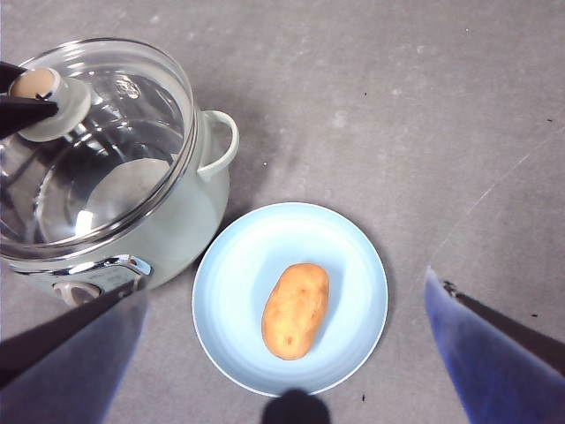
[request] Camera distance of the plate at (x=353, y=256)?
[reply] 43.5 centimeters.
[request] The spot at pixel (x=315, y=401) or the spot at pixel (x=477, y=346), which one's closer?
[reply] The spot at pixel (x=477, y=346).
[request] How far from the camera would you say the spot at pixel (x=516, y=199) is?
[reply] 44.9 centimeters.
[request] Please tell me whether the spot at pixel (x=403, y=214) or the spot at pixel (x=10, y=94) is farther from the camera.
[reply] The spot at pixel (x=403, y=214).
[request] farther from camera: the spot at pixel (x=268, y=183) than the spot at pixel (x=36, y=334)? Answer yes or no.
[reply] Yes.
